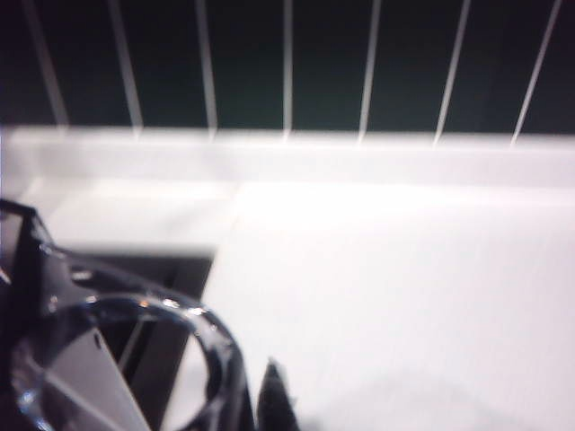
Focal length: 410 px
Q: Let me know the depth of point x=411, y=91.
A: 39.7 cm
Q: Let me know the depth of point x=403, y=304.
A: 30.7 cm
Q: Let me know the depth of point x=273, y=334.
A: 28.3 cm
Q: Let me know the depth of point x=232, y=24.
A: 37.0 cm
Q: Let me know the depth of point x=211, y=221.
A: 39.8 cm
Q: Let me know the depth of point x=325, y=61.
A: 38.5 cm
